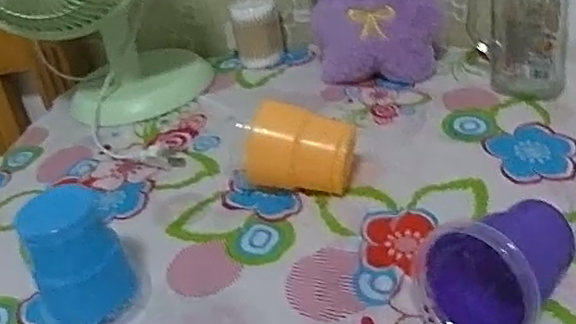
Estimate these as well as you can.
> With the gripper camera view in mind, would the orange cup located at x=299, y=145 be narrower than 20 cm? Write 1 for yes and 0 for no.
1
> The purple cup located at x=493, y=280 doesn't move. Which way, right or left, does the orange cup located at x=299, y=145 need to travel in the image to reach it?
Right
> Up or down in the image: which way must the purple cup located at x=493, y=280 move to reach the orange cup located at x=299, y=145?
Up
